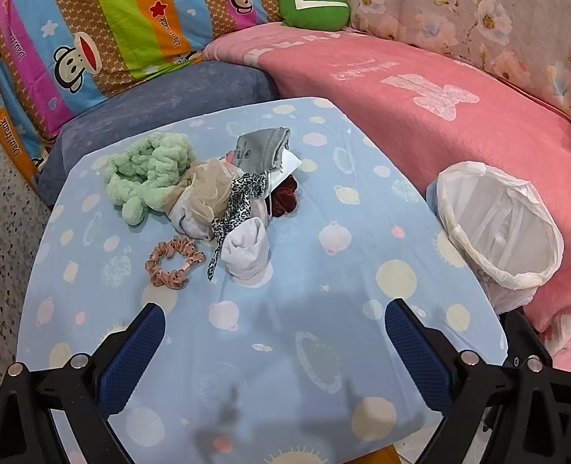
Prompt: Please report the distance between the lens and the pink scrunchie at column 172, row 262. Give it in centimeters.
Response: 32.9 cm.

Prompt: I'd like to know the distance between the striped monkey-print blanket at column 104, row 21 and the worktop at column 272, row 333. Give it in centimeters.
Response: 106.6 cm.

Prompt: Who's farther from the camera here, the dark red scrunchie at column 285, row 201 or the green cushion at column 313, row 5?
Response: The green cushion.

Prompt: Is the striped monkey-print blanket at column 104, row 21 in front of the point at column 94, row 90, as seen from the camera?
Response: Yes.

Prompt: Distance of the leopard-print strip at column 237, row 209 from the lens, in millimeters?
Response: 318 mm.

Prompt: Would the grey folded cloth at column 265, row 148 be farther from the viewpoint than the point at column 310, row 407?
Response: Yes.

